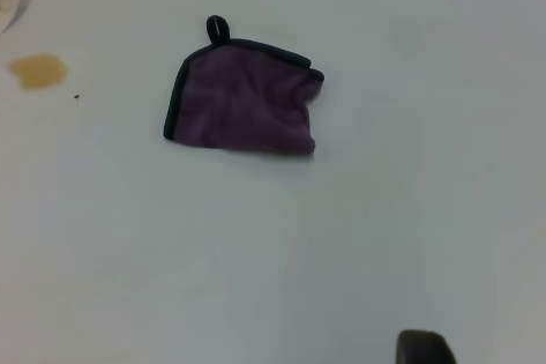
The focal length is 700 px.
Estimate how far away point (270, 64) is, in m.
0.593
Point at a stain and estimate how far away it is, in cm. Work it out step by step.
Location: (40, 71)
Edges: (18, 77), (63, 65)
Span in pixels = √((63 - 18)² + (77 - 65)²) = 47 px
Actual span ≈ 3.7 cm
Distance from the camera = focal length · actual span / span in pixels = 700 · 3.7 / 47 = 55.1 cm
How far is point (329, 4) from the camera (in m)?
0.650
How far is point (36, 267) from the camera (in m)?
0.501
